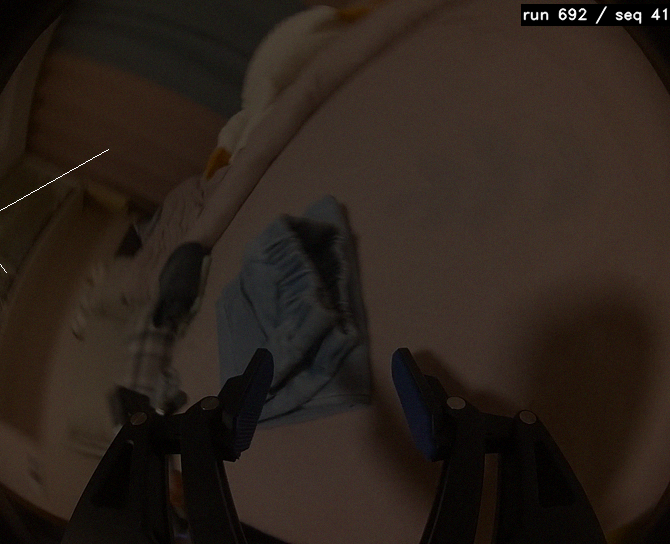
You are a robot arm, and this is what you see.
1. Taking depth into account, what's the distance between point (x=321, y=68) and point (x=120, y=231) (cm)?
177 centimetres
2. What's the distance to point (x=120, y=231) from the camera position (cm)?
134 centimetres
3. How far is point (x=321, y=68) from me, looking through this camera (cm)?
37 centimetres
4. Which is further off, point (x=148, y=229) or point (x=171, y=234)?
point (x=148, y=229)
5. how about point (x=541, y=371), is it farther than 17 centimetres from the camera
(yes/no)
no
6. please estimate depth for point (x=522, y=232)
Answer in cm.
11 centimetres
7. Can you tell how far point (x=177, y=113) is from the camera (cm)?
99 centimetres
